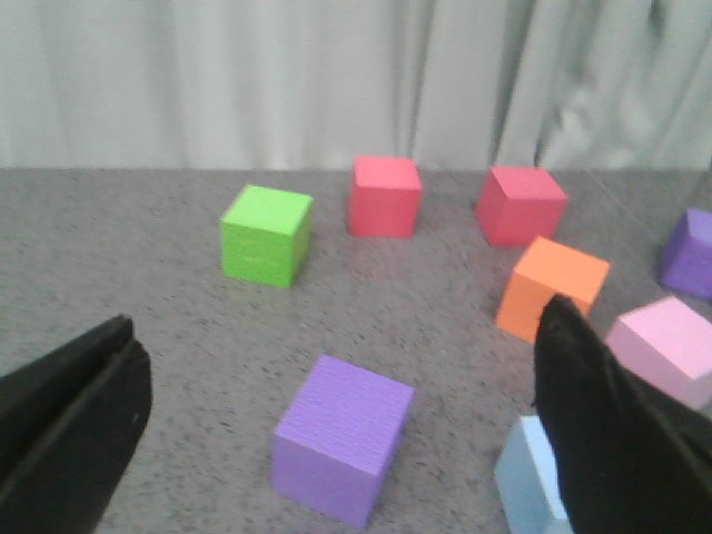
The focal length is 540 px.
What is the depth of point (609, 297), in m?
0.495
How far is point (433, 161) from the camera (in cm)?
65.9
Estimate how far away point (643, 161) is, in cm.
71.7
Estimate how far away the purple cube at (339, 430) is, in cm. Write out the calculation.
Real size ~ 8.3 cm
Edges: (310, 507), (363, 369)
Apparent size = sqrt((363 - 310)**2 + (507 - 369)**2) = 148 px
Distance from the camera = focal length * real size / apparent size = 540 * 8.3 / 148 = 30.3 cm
